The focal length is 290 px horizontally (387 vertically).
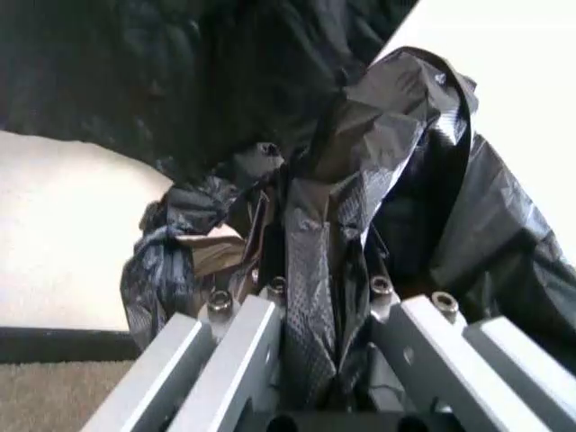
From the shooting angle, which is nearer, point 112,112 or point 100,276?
point 112,112

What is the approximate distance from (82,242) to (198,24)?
0.252 m

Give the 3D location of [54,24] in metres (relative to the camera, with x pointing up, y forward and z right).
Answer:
(0.095, 0.188, -0.151)

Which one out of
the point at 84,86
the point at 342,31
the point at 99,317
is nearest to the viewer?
the point at 84,86

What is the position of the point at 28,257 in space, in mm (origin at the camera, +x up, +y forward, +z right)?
(-34, 344, -307)

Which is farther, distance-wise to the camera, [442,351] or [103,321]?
[103,321]

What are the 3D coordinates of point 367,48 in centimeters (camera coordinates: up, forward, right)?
(14.8, 33.4, 9.5)

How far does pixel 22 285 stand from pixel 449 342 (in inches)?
18.48

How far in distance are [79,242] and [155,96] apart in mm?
186

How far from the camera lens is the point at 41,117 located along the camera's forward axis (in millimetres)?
228

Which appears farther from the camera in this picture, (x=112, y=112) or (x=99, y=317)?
(x=99, y=317)

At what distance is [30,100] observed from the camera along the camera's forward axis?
21.2 centimetres

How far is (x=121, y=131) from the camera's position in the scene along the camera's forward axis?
29.6 centimetres

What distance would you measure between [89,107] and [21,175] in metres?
0.116

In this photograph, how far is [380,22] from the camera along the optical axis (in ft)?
1.063

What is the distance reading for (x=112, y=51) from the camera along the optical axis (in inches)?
9.30

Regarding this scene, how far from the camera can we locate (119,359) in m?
0.506

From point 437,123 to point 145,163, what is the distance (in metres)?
0.321

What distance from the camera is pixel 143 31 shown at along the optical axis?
0.253 m

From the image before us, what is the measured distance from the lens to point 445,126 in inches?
4.79

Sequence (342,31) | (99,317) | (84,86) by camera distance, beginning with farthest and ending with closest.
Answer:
(99,317), (342,31), (84,86)

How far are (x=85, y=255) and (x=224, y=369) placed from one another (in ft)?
1.306

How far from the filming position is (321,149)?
123mm
